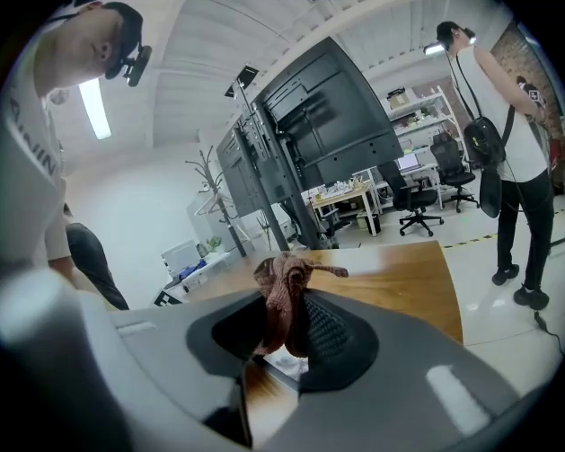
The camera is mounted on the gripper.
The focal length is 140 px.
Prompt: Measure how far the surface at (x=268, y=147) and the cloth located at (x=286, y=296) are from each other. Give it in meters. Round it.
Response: 0.69 m.

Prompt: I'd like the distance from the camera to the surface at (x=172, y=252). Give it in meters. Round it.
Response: 0.99 m.

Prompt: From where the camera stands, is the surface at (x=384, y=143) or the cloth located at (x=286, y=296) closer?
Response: The cloth located at (x=286, y=296).

